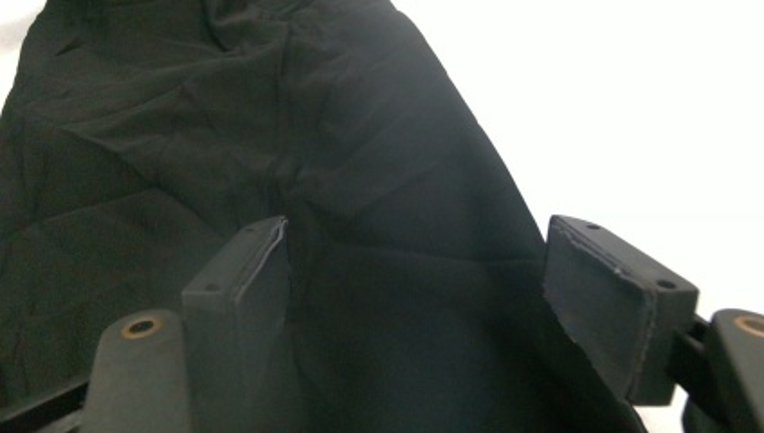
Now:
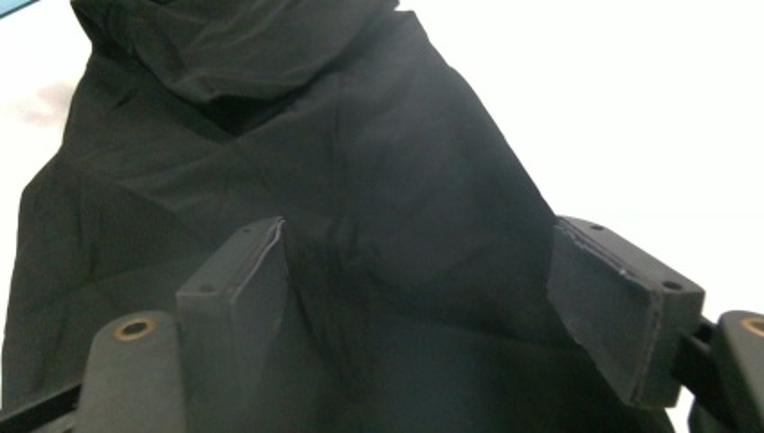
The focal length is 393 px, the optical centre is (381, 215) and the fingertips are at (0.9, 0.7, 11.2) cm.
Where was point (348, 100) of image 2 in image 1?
[295, 47]
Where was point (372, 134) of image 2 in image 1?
[319, 77]
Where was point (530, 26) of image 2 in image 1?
out of view
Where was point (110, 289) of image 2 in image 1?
[55, 228]
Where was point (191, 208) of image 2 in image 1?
[136, 149]
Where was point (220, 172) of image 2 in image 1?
[165, 114]
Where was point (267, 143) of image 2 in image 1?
[214, 87]
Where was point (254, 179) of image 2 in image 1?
[200, 121]
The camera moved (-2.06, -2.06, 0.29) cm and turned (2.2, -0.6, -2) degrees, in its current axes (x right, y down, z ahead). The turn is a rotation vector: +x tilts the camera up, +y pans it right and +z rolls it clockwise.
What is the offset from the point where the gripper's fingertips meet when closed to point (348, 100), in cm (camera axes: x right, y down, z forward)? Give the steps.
Same point in image 1: (295, 47)
Lens distortion: small
With the camera's turn undone = (295, 47) rotated by (-2.2, 0.6, 2) degrees = (306, 62)
Parallax in x = 306 - 348 = -42 px
Pixels from centre = 306 - 381 = -75 px
Depth = (focal length × move right - pixels from centre × move ahead) / parallax = (393 × (-2.06) - (-75) × 0.29) / (-42) = (-809.58 - (-21.75)) / (-42) = -787.83 / (-42) = 18.8 cm
Right of the camera = (x - centre x) × depth / focal length = (348 - 381) × 18.8 / 393 = -1.6 cm
Down from the camera = (y - centre y) × depth / focal length = (100 - 215) × 18.8 / 393 = -5.5 cm
Offset = (right, down, depth) - fingertips = (-1.6, -5.5, 18.8) - (0.9, 0.7, 11.2) = (-2.5, -6.2, 7.6) cm
Is that point where the fingertips would close? no
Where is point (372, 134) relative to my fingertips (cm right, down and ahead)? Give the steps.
Same point in image 1: (319, 77)
Lens distortion: small
With the camera's turn undone = (319, 77) rotated by (-2.2, 0.6, 2) degrees = (328, 92)
Parallax in x = 328 - 372 = -44 px
Pixels from centre = 328 - 381 = -53 px
Depth = (focal length × move right - pixels from centre × move ahead) / parallax = (393 × (-2.06) - (-53) × 0.29) / (-44) = (-809.58 - (-15.37)) / (-44) = -794.21 / (-44) = 18.1 cm
Right of the camera = (x - centre x) × depth / focal length = (372 - 381) × 18.1 / 393 = -0.4 cm
Down from the camera = (y - centre y) × depth / focal length = (134 - 215) × 18.1 / 393 = -3.7 cm
Offset = (right, down, depth) - fingertips = (-0.4, -3.7, 18.1) - (0.9, 0.7, 11.2) = (-1.3, -4.4, 6.9) cm
Is that point where the fingertips would close? no
